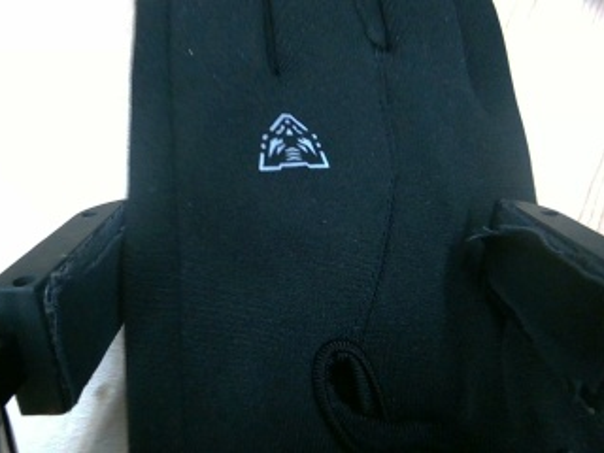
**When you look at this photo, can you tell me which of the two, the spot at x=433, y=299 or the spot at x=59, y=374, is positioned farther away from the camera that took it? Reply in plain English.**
the spot at x=433, y=299

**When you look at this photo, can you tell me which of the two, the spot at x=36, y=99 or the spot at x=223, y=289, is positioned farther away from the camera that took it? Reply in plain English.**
the spot at x=36, y=99

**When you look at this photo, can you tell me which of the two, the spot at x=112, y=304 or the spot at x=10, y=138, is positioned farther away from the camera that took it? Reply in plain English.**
the spot at x=10, y=138

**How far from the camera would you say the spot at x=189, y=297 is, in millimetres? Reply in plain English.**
About 86 mm from the camera.

